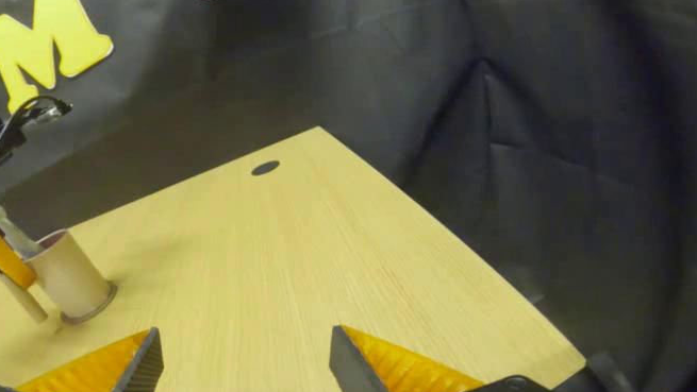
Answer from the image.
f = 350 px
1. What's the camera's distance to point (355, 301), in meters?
Maybe 0.250 m.
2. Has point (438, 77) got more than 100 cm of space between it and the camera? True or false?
False
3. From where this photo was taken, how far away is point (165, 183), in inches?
25.9 in or so.
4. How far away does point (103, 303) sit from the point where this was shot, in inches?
Looks like 12.2 in.
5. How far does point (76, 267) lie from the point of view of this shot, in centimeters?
Estimated at 28.9 cm.
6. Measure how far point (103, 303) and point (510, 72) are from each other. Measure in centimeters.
Estimated: 77.6 cm.
